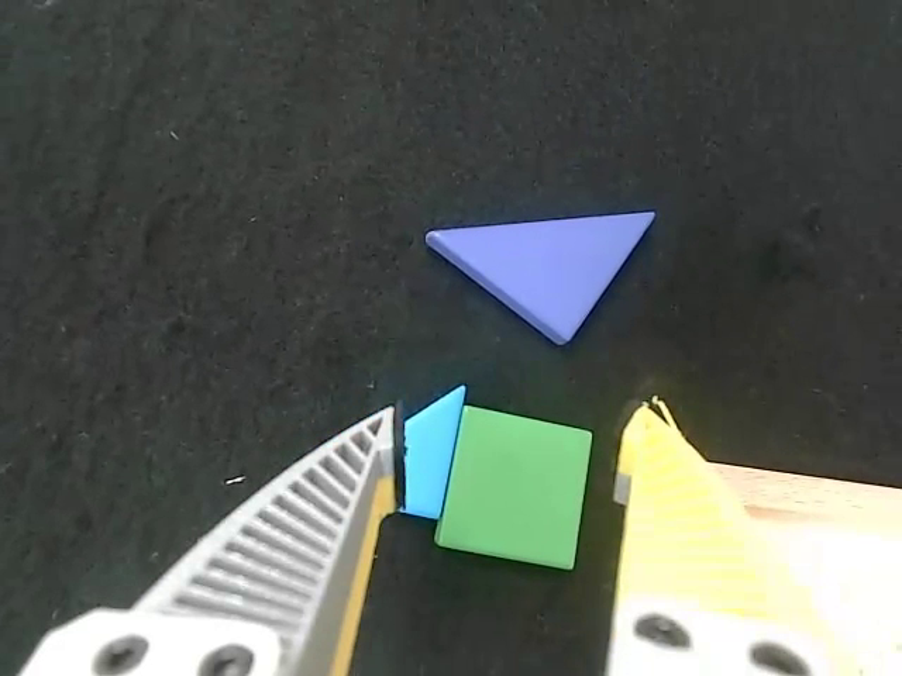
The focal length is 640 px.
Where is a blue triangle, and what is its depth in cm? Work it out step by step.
Pixel: (550, 264)
Edge pixels: (539, 221), (550, 339)
Size in pixels = √((550 − 539)² + (339 − 221)²) = 119 px
True size ≈ 3.2 cm
Depth = focal length × true size ÷ size in pixels = 640 × 3.2 ÷ 119 = 17.2 cm
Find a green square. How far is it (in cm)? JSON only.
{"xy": [516, 486], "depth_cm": 15.8}
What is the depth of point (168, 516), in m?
0.154
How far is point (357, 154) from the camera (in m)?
0.177
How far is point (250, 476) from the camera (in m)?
0.158
